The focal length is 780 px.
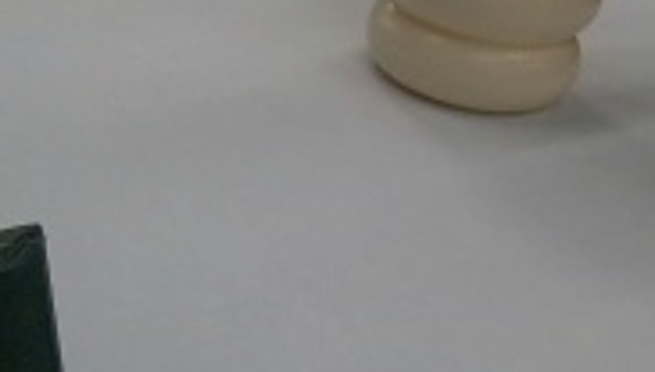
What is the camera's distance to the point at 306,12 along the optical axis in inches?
17.42

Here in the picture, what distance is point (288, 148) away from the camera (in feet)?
1.004

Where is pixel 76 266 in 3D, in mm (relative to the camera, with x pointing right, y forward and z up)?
(-73, 229, -24)

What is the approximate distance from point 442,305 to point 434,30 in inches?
5.94

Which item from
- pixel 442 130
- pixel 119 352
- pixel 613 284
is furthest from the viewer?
pixel 442 130

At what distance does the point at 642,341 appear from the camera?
23.2 centimetres

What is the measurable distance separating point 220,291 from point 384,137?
0.123 meters

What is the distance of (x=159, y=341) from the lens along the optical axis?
0.676 ft

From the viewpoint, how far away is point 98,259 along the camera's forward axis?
0.765 feet

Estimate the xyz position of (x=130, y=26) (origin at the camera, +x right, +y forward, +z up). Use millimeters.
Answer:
(-96, 390, 77)

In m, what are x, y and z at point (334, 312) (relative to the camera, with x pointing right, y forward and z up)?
(0.002, 0.226, -0.037)

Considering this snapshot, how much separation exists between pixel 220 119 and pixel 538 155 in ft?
0.444

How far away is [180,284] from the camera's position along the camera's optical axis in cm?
22.7

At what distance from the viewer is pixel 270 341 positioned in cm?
21.2

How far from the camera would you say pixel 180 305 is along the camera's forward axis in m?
0.220

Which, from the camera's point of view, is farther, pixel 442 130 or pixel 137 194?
pixel 442 130

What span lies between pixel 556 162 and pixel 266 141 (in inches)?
4.83

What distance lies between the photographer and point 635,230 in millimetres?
289

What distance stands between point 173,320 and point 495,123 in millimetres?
195

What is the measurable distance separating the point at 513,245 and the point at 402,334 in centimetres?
6.9

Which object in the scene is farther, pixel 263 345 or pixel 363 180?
pixel 363 180

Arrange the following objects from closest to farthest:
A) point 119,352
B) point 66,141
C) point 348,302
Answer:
point 119,352, point 348,302, point 66,141
